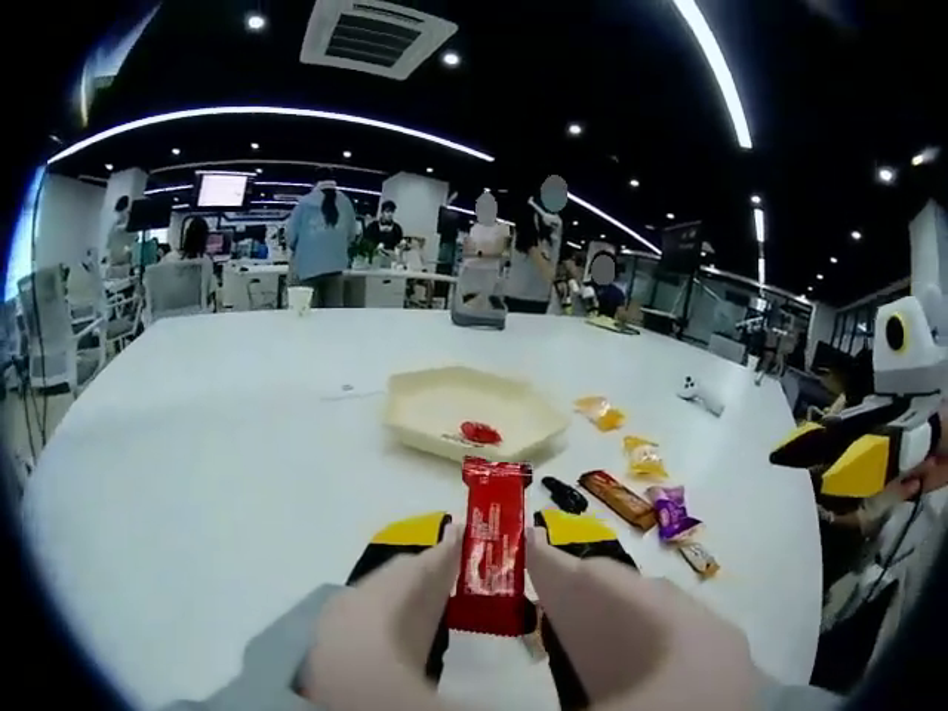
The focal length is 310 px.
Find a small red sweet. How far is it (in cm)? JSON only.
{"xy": [479, 433], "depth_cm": 32.1}
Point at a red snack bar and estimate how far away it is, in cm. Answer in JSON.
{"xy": [489, 603], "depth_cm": 8.7}
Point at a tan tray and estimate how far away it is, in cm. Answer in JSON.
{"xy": [430, 403], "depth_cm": 38.9}
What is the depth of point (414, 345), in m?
0.637
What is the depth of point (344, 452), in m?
0.270
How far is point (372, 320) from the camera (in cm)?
79.0
